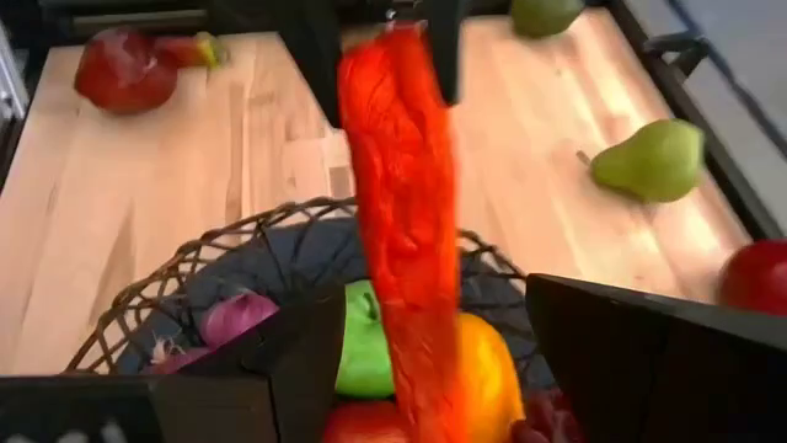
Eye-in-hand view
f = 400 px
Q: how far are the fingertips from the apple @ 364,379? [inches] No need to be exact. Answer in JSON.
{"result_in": 6}
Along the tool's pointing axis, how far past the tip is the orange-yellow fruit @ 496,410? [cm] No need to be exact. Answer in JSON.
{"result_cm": 9}
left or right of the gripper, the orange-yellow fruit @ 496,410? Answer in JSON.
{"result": "right"}
